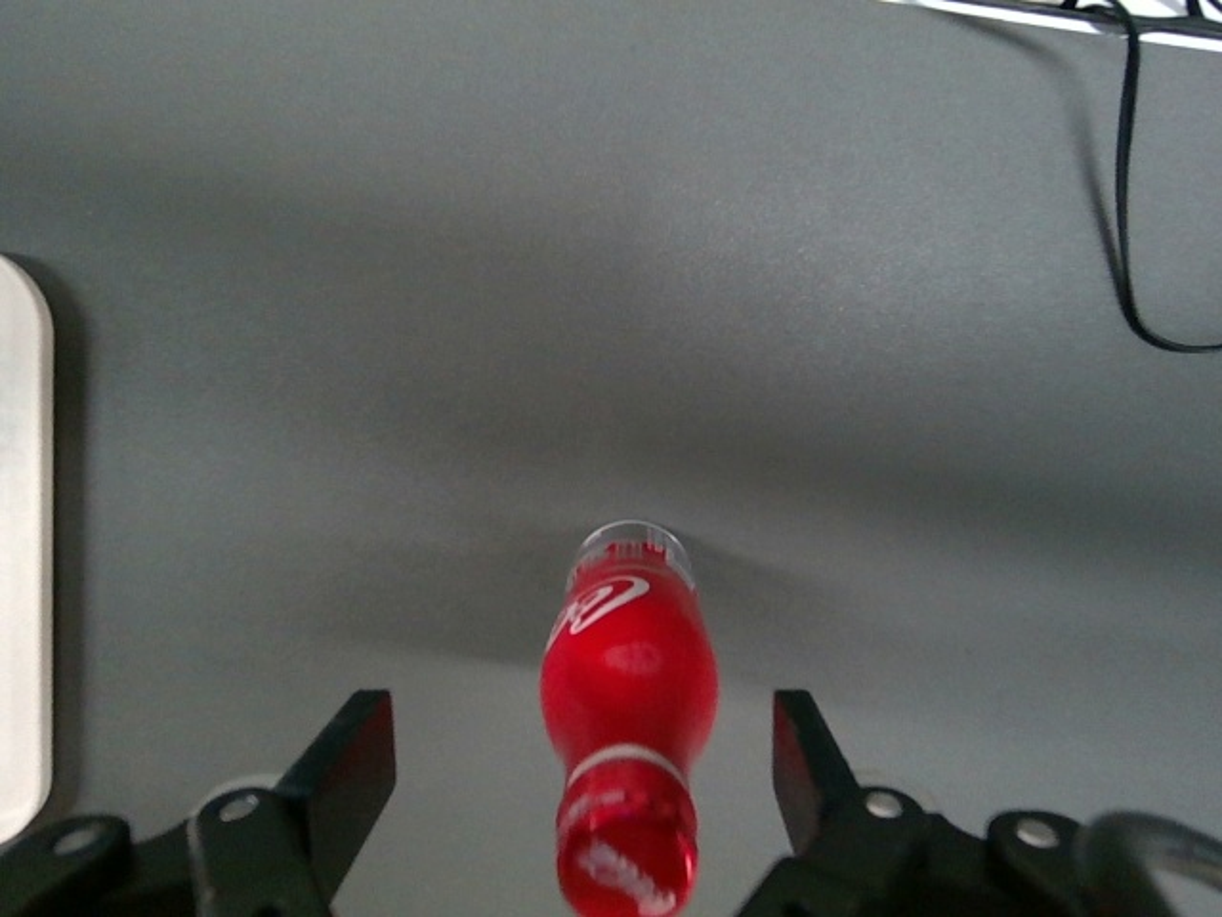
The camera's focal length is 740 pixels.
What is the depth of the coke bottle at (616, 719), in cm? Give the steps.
Actual size ≈ 4.3 cm
Edge pixels: (545, 719), (713, 719)
Size in pixels = 713 − 545 = 168 px
Depth = focal length × actual size / size in pixels = 740 × 4.3 / 168 = 18.9 cm
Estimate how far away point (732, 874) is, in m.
0.34
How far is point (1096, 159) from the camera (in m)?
0.29
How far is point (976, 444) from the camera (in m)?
0.31
